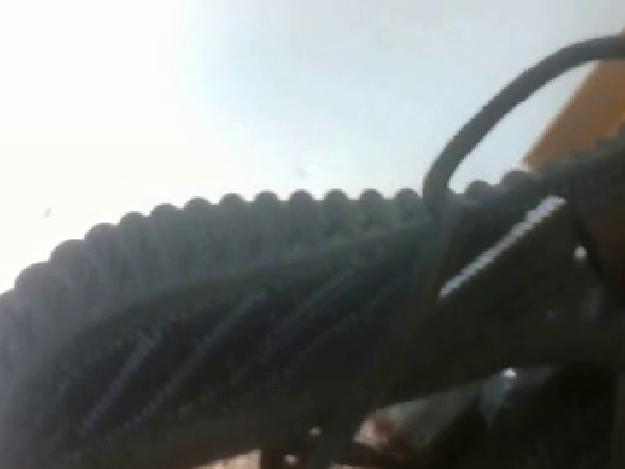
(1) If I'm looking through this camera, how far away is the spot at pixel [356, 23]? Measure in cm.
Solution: 41.3 centimetres.
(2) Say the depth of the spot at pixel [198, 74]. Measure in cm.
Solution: 43.2 centimetres.
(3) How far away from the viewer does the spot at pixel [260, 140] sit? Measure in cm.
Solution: 42.0 centimetres.
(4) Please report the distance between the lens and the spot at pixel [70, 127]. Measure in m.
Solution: 0.447 metres.
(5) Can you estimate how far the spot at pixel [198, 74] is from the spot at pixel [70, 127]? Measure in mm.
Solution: 63 millimetres.
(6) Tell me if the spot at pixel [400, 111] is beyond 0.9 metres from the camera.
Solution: No.
